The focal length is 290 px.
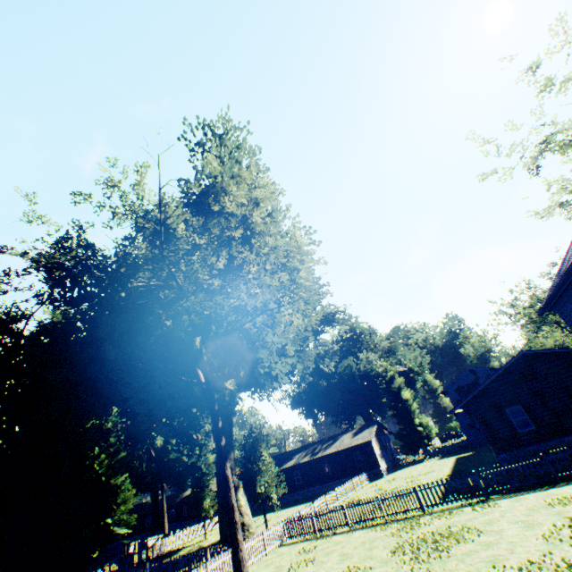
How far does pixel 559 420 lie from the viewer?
62.5 ft

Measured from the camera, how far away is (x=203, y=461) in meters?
56.7

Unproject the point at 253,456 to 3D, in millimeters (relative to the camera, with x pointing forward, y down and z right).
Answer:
(24531, 14604, -2798)

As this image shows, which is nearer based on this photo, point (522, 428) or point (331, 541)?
point (331, 541)

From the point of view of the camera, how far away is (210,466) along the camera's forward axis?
57000 mm

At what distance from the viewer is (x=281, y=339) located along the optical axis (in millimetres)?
19031

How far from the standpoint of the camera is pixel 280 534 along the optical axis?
65.7 ft

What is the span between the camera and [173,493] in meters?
69.2

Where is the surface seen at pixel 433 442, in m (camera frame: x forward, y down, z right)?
(52.38, 28.72, 27.09)

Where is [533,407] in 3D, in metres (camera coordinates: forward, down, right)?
(19.94, 8.50, 17.23)

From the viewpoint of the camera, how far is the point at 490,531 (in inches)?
453

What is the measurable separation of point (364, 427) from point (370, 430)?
2349mm

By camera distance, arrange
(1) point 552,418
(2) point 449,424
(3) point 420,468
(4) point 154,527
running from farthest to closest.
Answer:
(2) point 449,424
(4) point 154,527
(3) point 420,468
(1) point 552,418

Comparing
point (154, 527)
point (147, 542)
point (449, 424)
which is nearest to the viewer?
point (147, 542)

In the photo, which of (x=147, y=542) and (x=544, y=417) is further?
(x=147, y=542)

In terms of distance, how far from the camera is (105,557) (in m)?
44.2

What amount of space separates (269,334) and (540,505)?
16.0m

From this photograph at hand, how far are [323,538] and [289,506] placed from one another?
2499 cm

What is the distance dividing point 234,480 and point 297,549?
10.7 m

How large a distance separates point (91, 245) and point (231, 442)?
22.6 meters

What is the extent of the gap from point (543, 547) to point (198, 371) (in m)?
15.9

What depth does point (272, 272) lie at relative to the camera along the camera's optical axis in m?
17.2

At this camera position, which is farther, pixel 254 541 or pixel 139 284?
pixel 254 541
